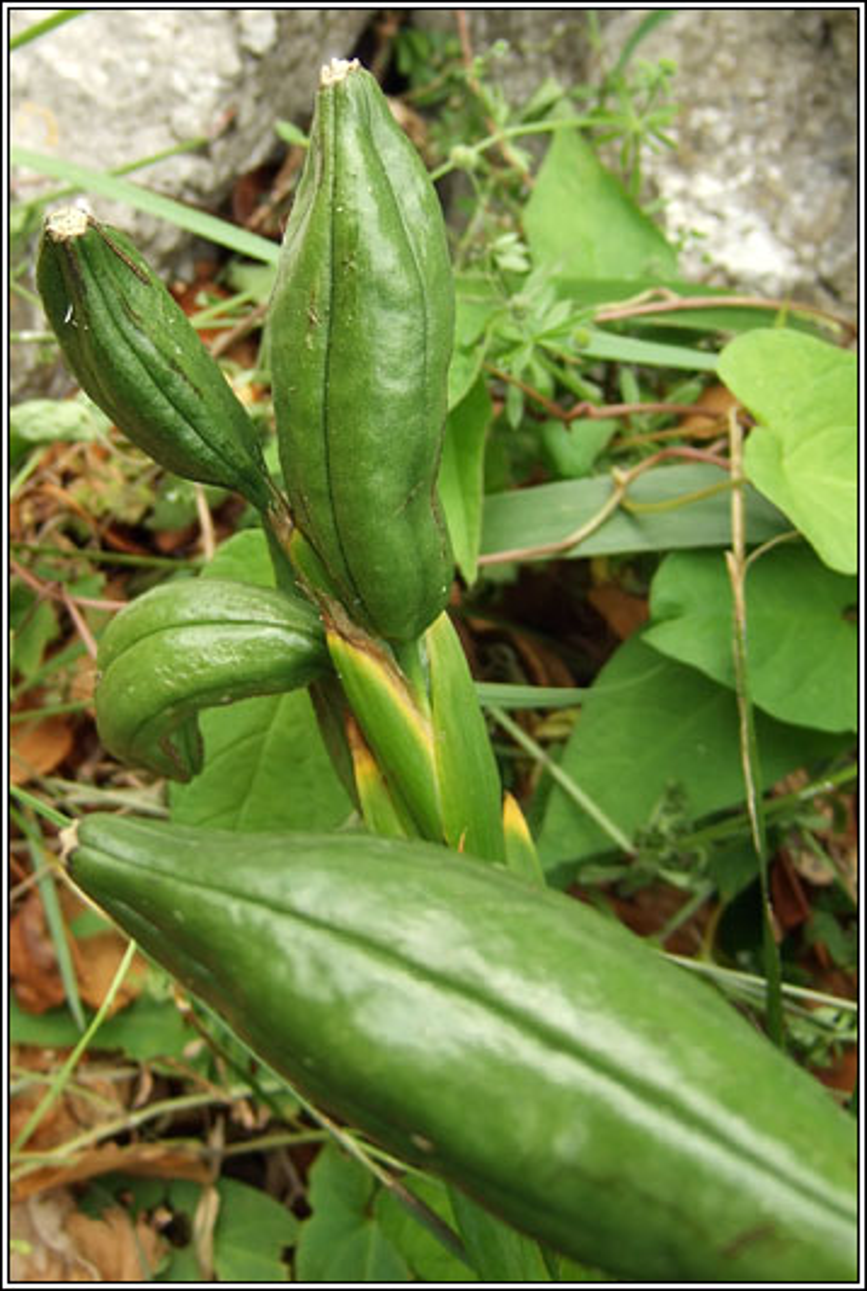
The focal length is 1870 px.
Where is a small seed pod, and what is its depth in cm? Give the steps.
Pixel: (144, 357)
Edge pixels: (47, 219), (260, 509)
Size in pixels = sqrt((260 - 47)^2 + (509 - 219)^2) = 360 px
True size ≈ 3.3 cm
Distance = focal length * true size / size in pixels = 1870 * 3.3 / 360 = 17.1 cm
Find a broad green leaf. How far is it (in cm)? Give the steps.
Pixel: (659, 752)
Edge pixels: (548, 800), (839, 737)
Size in pixels = sqrt((839 - 548)^2 + (800 - 737)^2) = 298 px
True size ≈ 3.9 cm
Distance = focal length * true size / size in pixels = 1870 * 3.9 / 298 = 24.5 cm
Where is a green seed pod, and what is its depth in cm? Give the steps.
Pixel: (500, 1047)
Edge pixels: (78, 829), (856, 1236)
Size in pixels = sqrt((856 - 78)^2 + (1236 - 829)^2) = 878 px
True size ≈ 6.8 cm
Distance = focal length * true size / size in pixels = 1870 * 6.8 / 878 = 14.5 cm
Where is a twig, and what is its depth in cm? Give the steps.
Pixel: (751, 730)
Edge pixels: (732, 410), (781, 1045)
Size in pixels = sqrt((781 - 732)^2 + (1045 - 410)^2) = 637 px
True size ≈ 7.5 cm
Distance = focal length * true size / size in pixels = 1870 * 7.5 / 637 = 22.0 cm
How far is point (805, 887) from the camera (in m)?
0.27
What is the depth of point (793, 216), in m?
0.30
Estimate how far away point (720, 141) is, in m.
0.30
